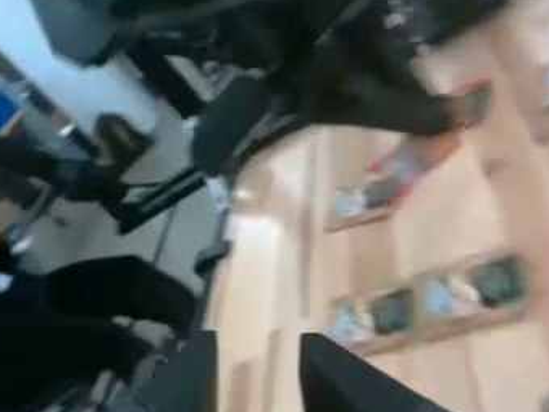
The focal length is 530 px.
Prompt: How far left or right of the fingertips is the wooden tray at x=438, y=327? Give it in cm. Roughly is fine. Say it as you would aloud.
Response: Sixteen centimetres right

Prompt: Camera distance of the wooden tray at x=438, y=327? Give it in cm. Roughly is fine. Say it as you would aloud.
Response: Thirty-eight centimetres

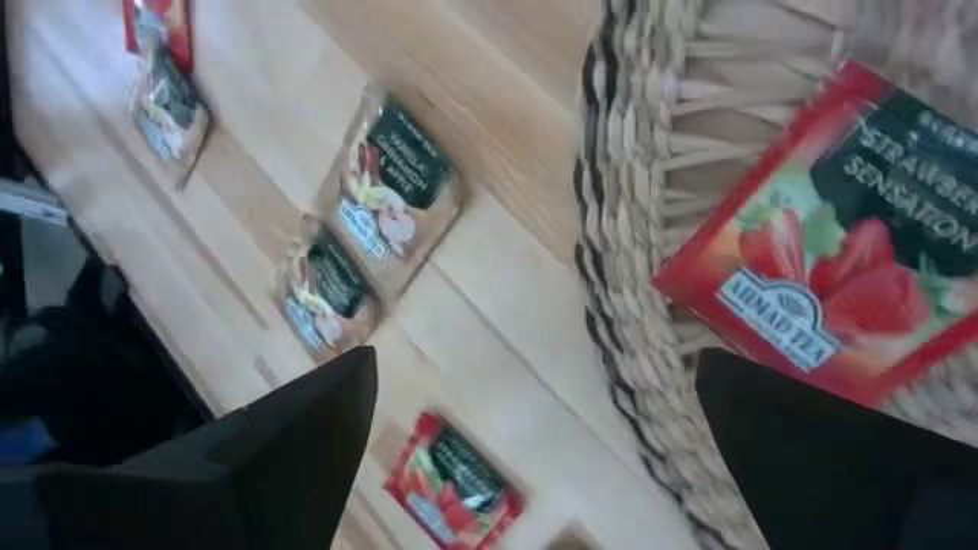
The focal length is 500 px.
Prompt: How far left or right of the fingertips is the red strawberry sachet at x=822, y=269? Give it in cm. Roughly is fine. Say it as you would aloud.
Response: Eight centimetres right

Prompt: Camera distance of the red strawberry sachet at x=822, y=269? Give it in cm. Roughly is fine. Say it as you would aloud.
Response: Thirteen centimetres

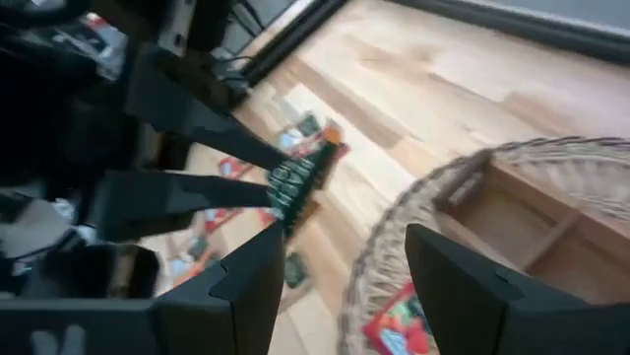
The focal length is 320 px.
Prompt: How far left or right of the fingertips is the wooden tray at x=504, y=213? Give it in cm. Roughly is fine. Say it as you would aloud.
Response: Seventeen centimetres right

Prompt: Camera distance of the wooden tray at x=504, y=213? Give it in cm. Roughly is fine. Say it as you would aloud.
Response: Thirty centimetres

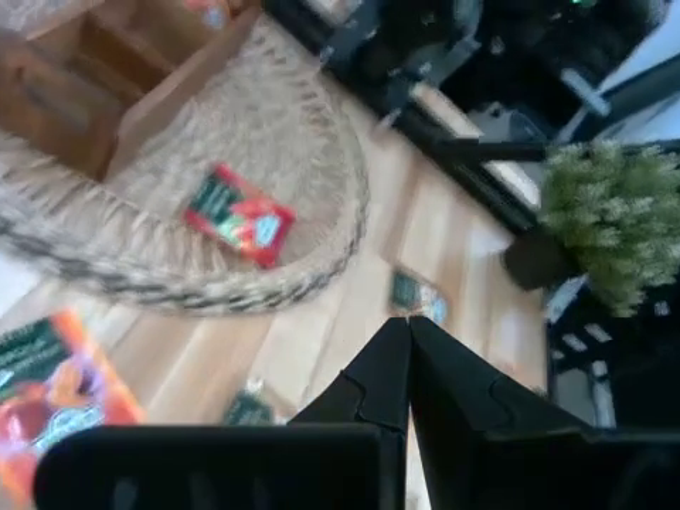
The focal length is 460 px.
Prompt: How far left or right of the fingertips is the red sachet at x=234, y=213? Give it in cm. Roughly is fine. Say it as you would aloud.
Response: Eleven centimetres left

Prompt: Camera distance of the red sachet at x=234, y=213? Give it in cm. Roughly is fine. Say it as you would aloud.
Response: Thirty-five centimetres

